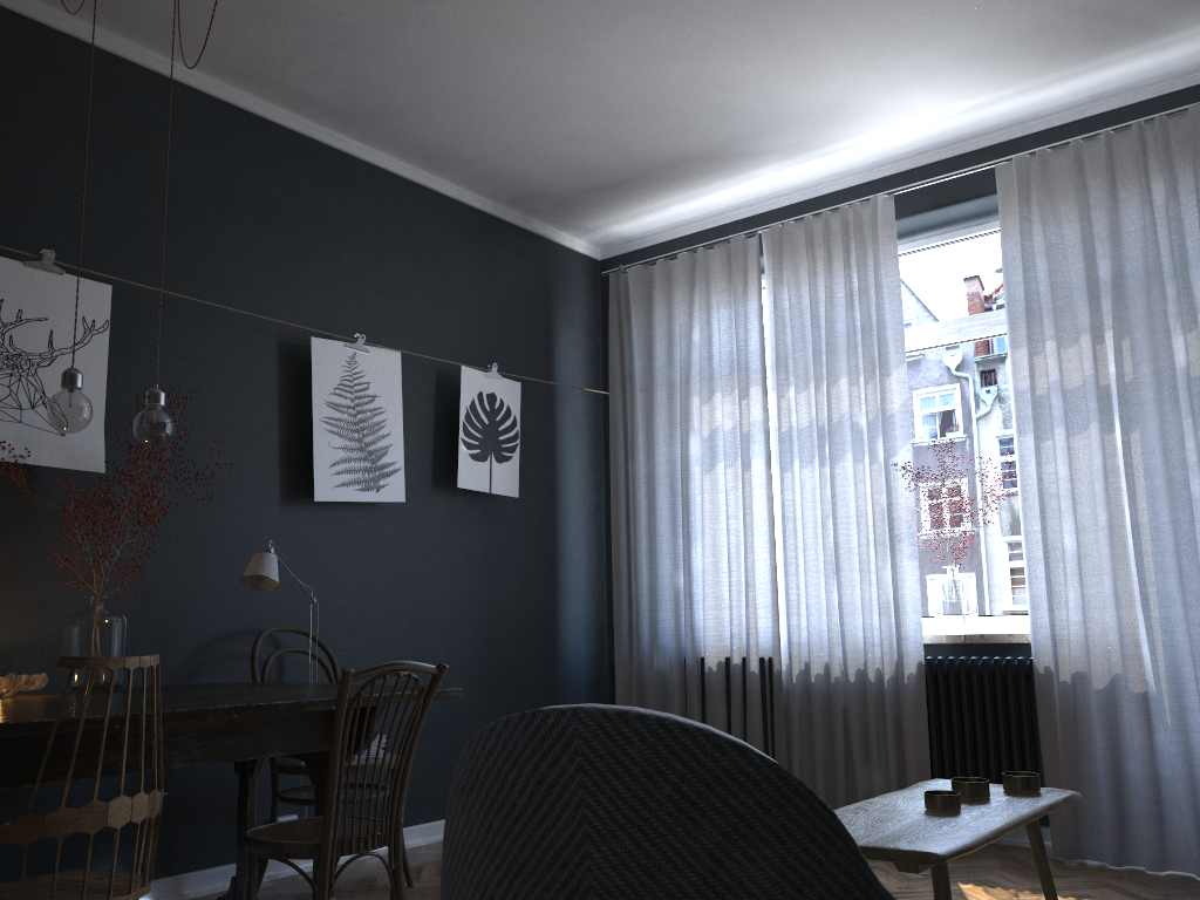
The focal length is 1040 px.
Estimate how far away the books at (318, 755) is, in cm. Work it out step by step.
Edge pixels: (279, 758), (375, 754)
Physical size ≈ 33.6 cm
Size in the image = √((375 − 279)² + (758 − 754)²) = 96 px
Depth = focal length × physical size / size in the image = 1040 × 33.6 / 96 = 364.0 cm
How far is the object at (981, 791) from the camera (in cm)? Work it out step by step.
Edge pixels: (924, 797), (1040, 784)
Physical size ≈ 22.6 cm
Size in the image = √((1040 − 924)² + (797 − 784)²) = 117 px
Depth = focal length × physical size / size in the image = 1040 × 22.6 / 117 = 200.9 cm
